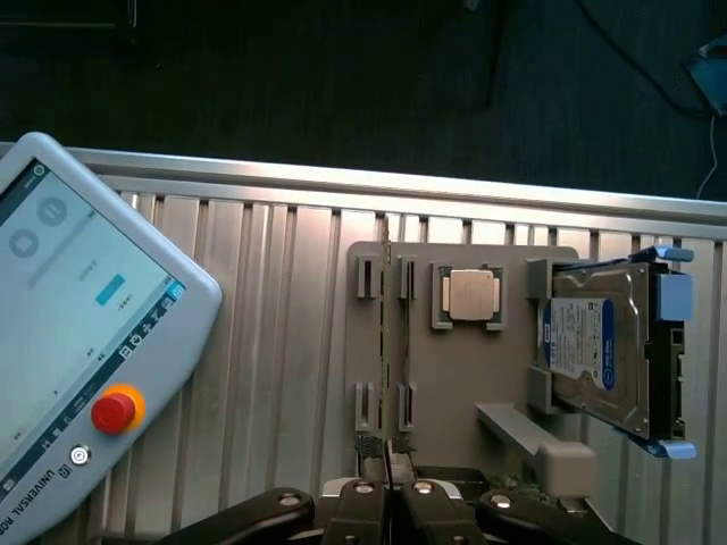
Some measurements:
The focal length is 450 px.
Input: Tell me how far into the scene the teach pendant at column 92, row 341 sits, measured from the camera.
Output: roughly 0.36 m
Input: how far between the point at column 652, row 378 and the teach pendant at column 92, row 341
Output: roughly 0.40 m
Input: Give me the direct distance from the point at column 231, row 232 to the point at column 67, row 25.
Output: roughly 1.12 m
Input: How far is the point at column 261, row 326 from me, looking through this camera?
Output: roughly 0.40 m
